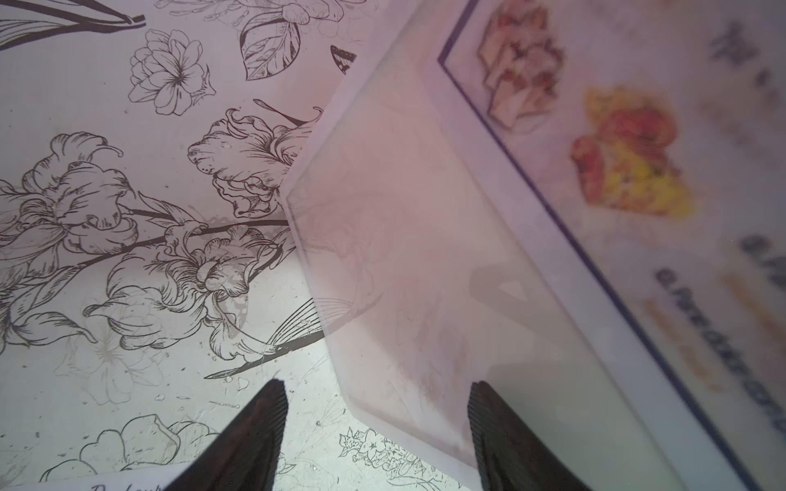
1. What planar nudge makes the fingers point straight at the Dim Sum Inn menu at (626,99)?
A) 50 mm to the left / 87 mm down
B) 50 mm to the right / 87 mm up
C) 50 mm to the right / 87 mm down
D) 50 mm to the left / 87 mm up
B
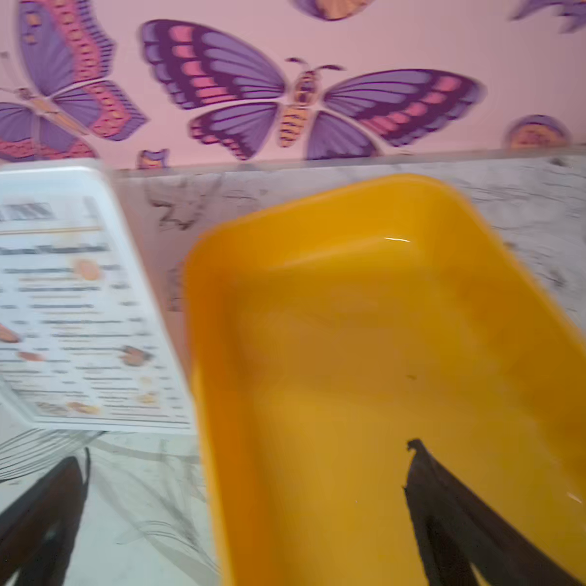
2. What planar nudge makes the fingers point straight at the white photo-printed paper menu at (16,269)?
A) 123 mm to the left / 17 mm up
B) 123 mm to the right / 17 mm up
A
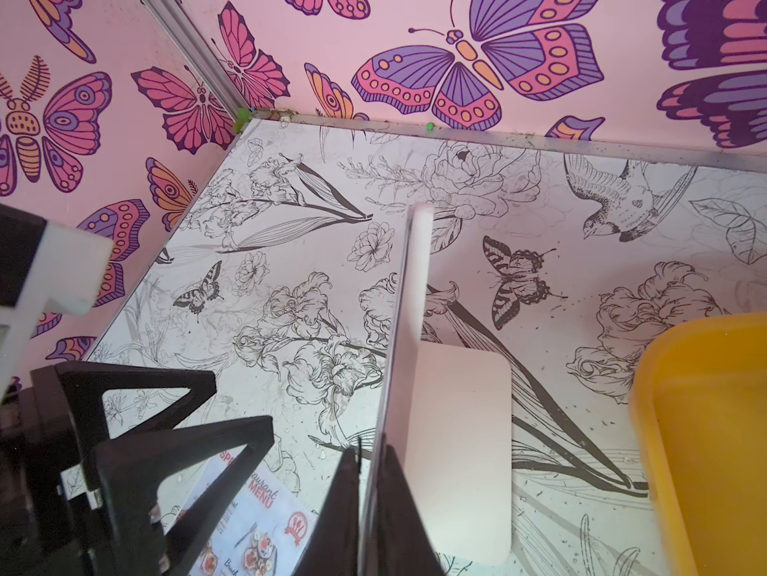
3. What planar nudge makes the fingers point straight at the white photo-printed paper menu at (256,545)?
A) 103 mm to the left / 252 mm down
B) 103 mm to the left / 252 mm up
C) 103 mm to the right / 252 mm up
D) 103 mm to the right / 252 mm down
A
